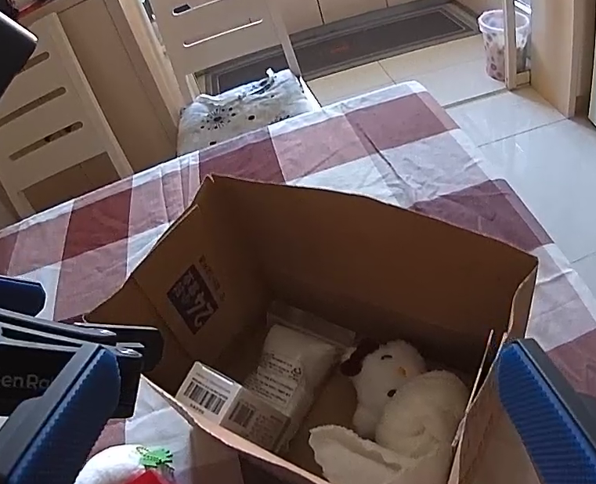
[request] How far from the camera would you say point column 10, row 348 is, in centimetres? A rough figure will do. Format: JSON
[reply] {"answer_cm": 10}
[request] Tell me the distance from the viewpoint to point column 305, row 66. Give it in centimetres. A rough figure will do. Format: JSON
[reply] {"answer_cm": 231}
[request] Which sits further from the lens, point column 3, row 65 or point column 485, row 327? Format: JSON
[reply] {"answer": "point column 485, row 327"}
